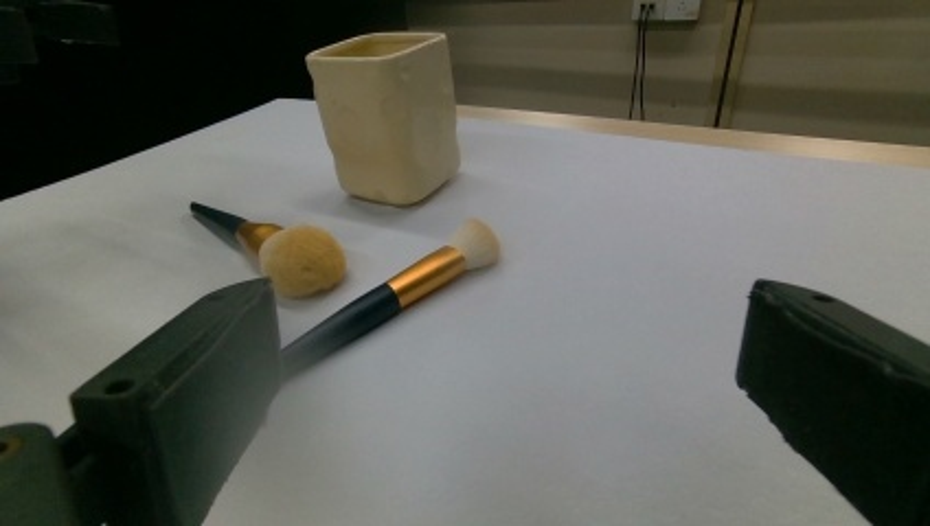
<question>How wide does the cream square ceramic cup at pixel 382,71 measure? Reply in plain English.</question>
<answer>The physical width of the cream square ceramic cup at pixel 382,71 comes out to 9.6 cm.</answer>
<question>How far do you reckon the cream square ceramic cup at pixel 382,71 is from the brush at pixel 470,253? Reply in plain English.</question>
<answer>Between the cream square ceramic cup at pixel 382,71 and the brush at pixel 470,253, the distance is 12.9 cm.</answer>
